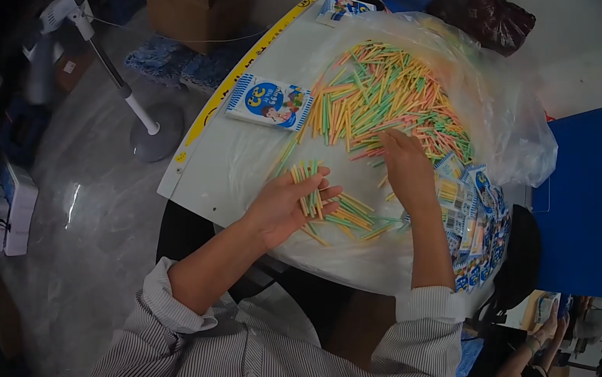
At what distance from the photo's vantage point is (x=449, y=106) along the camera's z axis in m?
0.402

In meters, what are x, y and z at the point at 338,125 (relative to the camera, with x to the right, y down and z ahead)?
(0.055, -0.095, 0.343)

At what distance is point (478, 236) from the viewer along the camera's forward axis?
332mm

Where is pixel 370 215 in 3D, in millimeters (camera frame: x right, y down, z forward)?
(102, 40, 336)

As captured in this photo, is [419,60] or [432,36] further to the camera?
[419,60]

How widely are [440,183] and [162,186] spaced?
1.394 feet

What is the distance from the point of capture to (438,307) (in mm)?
228

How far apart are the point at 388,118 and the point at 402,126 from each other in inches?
1.32

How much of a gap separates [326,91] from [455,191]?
27.2 cm

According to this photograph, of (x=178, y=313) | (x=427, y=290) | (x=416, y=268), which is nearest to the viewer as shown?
(x=178, y=313)

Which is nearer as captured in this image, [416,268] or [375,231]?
[416,268]

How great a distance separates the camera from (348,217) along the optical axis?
1.064ft

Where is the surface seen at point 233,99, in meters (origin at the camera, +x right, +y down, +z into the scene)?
(-0.097, -0.126, 0.307)

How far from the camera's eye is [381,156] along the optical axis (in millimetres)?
354

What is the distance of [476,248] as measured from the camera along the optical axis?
332mm

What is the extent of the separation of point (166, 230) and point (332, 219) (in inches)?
15.31

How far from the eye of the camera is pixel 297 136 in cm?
32.8

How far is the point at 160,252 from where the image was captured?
1.434 feet

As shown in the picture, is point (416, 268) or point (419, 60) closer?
point (416, 268)

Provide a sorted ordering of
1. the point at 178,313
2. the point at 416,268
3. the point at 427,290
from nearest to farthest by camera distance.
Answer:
the point at 178,313 < the point at 427,290 < the point at 416,268

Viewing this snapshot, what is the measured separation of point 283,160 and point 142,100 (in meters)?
0.944

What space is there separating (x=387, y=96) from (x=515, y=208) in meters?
0.490

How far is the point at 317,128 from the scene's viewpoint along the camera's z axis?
33.9 cm
